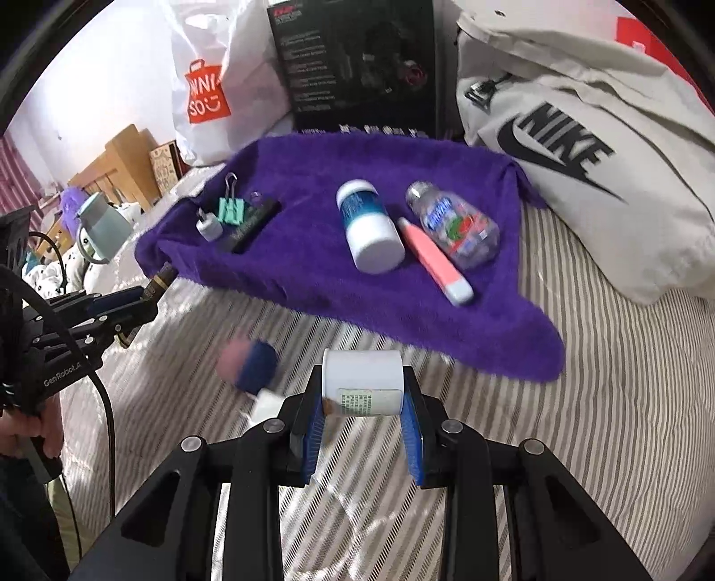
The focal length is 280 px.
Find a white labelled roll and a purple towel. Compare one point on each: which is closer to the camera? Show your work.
White labelled roll: pixel (361, 382), depth ≈ 10.0 cm
Purple towel: pixel (289, 271), depth ≈ 16.9 cm
Depths: 10.0 < 16.9
Answer: white labelled roll
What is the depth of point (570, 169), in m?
0.158
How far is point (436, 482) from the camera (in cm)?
6.2
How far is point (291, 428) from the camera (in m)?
0.075
